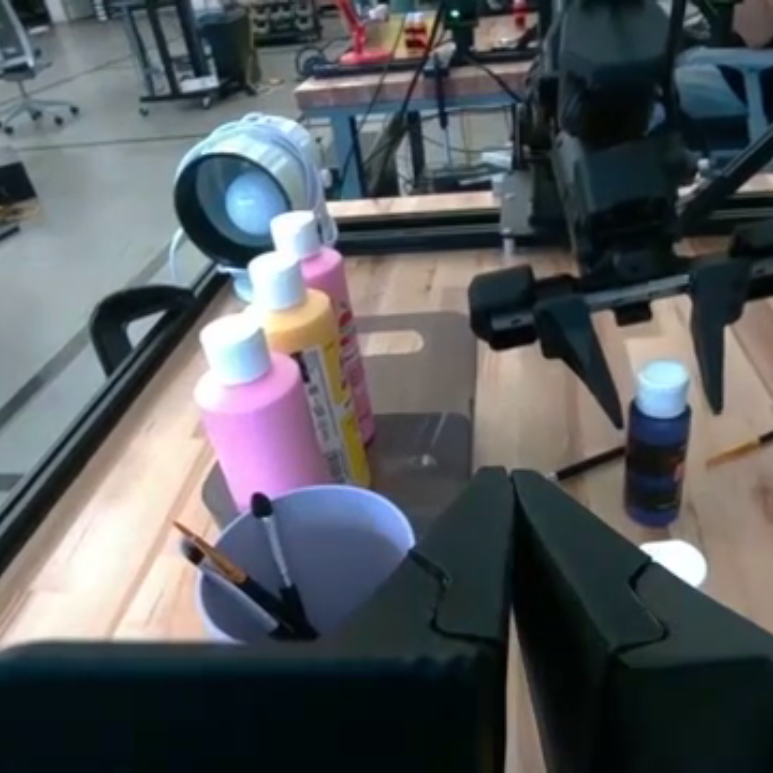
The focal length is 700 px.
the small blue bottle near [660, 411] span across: 3.2 centimetres
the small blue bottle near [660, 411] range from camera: 36.9 centimetres
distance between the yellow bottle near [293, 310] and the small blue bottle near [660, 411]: 20.4 centimetres
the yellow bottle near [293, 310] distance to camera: 37.6 centimetres
